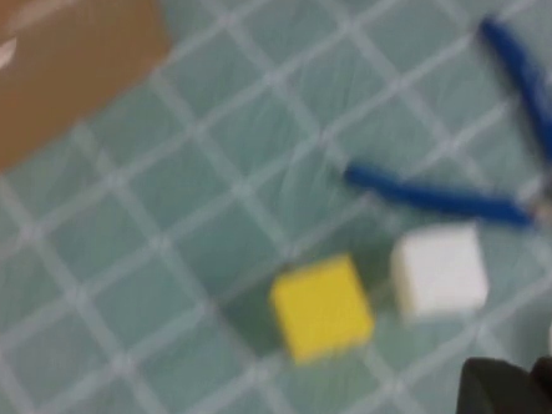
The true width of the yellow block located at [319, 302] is 3.7 centimeters.
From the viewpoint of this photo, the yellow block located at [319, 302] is 31.3 centimeters away.
